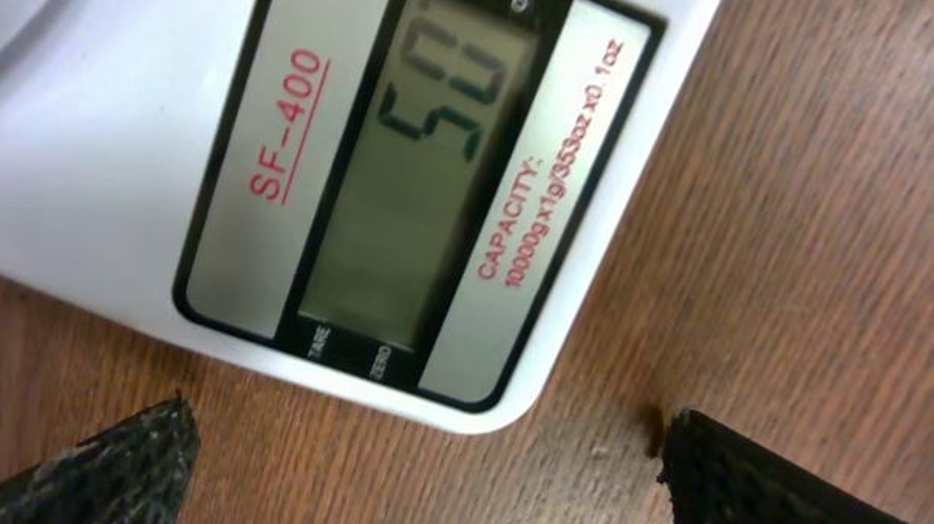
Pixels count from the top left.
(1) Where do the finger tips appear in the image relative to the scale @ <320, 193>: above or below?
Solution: below
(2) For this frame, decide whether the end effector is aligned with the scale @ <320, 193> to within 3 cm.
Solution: no
